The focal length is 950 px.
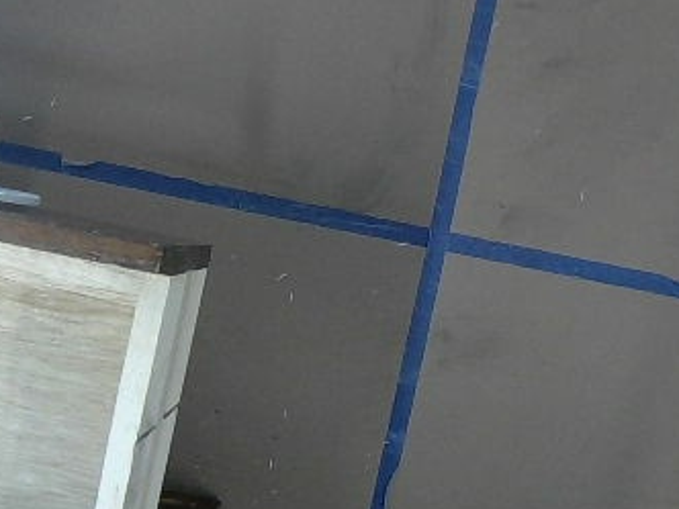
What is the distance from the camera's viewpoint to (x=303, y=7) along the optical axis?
0.467 metres

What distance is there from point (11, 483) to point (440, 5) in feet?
0.942

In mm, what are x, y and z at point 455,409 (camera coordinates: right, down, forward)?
(60, 80, 484)

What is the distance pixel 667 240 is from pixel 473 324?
0.351ft

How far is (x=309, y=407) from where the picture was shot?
48.9cm

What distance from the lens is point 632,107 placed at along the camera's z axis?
45.9 centimetres

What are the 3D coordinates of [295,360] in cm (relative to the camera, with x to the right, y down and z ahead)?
(-2.2, 5.4, 48.7)

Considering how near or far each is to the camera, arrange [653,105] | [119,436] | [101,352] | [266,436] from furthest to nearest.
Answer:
1. [266,436]
2. [653,105]
3. [101,352]
4. [119,436]

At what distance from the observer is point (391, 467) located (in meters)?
0.490

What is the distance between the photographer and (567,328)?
474 millimetres

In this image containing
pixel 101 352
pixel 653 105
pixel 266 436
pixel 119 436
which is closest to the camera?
pixel 119 436

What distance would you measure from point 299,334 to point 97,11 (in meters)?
0.187

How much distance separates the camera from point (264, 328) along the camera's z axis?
19.16 inches

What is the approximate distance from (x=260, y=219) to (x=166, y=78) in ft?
0.271

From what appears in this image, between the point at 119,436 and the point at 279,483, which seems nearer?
the point at 119,436

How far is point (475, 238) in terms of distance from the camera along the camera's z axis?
1.551 ft

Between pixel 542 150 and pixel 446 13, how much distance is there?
0.270 feet

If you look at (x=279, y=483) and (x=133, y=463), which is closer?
(x=133, y=463)

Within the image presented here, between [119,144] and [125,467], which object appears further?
[119,144]

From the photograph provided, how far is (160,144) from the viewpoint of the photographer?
0.480m

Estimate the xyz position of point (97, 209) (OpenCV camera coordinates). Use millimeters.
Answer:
(-121, -22, 487)

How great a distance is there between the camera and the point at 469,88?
0.465 metres
